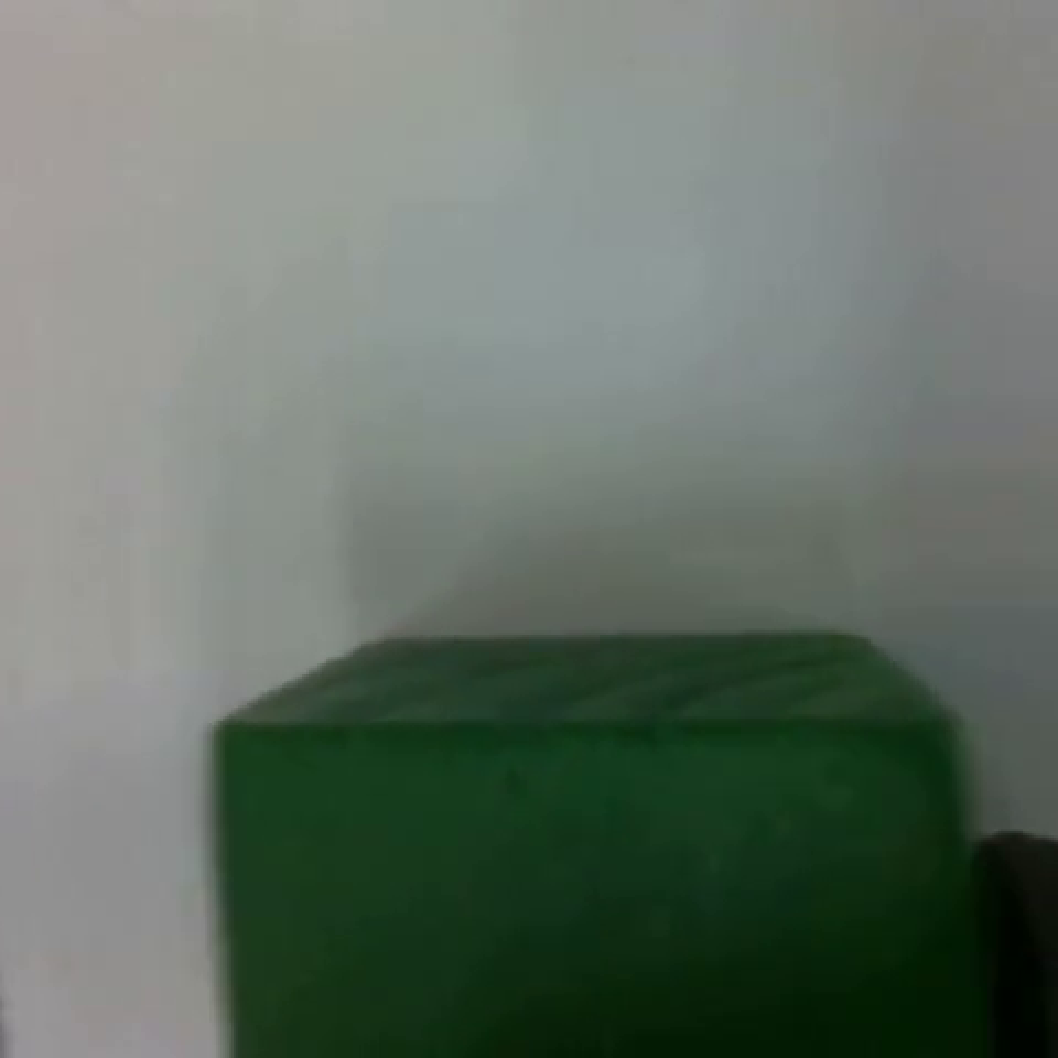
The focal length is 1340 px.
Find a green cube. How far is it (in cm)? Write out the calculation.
Pixel: (631, 847)
Endpoints: (221, 846), (968, 846)
Size in pixels = 968 − 221 = 747 px
Actual size ≈ 4.9 cm
Distance = focal length × actual size ÷ size in pixels = 1340 × 4.9 ÷ 747 = 8.8 cm
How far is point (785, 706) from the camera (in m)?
0.093
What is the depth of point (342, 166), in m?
0.137
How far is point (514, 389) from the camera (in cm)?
13.6
